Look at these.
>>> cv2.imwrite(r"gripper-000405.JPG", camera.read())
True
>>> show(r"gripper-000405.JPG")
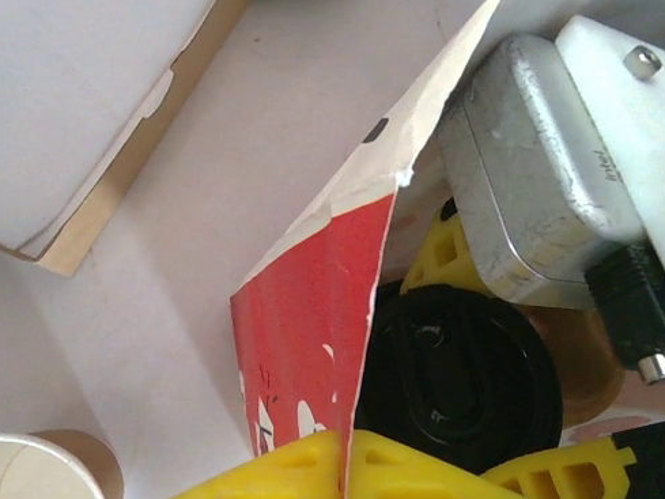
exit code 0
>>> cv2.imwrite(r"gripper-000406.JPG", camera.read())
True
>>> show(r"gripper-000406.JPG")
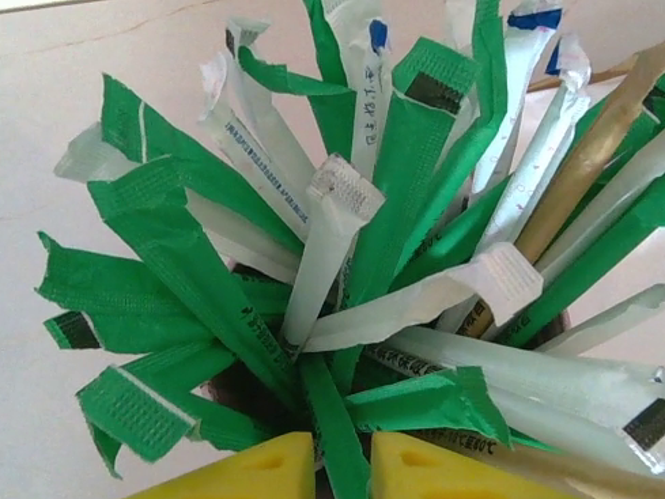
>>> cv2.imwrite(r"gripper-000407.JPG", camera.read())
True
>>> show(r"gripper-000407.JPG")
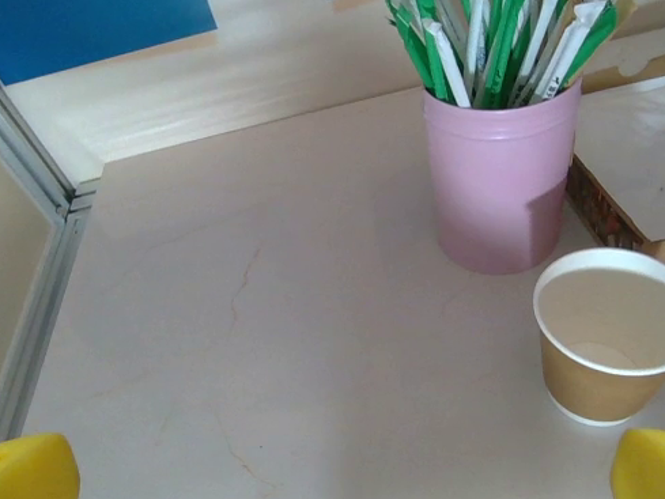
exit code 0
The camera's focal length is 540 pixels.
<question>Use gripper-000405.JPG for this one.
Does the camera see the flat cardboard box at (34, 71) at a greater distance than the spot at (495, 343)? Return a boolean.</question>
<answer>True</answer>
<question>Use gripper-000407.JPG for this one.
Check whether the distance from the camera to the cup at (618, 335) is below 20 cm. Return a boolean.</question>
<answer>False</answer>
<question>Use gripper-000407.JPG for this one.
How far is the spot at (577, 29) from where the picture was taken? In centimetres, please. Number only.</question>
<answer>30</answer>
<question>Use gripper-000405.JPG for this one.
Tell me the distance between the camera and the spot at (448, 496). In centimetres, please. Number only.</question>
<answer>7</answer>
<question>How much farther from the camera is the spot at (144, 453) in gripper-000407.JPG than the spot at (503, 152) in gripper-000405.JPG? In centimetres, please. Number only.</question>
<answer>31</answer>
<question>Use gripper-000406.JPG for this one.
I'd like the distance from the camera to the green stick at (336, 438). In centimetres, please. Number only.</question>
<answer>13</answer>
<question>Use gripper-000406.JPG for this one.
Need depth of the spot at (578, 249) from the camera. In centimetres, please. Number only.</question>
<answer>12</answer>
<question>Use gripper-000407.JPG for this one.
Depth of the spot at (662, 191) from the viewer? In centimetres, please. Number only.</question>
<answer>43</answer>
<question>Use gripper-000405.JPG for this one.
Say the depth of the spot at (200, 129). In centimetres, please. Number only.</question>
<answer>33</answer>
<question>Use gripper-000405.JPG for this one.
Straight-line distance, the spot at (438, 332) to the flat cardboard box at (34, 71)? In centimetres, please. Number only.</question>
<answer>26</answer>
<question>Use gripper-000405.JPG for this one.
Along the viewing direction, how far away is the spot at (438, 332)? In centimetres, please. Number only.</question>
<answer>19</answer>
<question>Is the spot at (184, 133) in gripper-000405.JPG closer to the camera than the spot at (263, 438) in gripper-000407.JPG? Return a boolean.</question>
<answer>True</answer>
